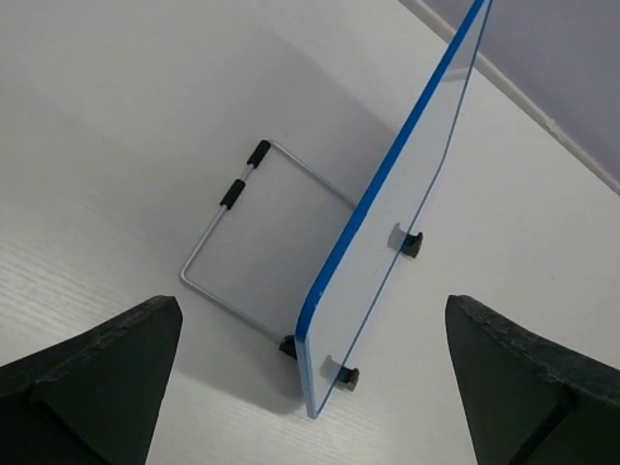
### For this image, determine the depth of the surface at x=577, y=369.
about 8.4 cm

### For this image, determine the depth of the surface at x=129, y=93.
about 40.3 cm

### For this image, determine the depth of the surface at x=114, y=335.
about 11.1 cm

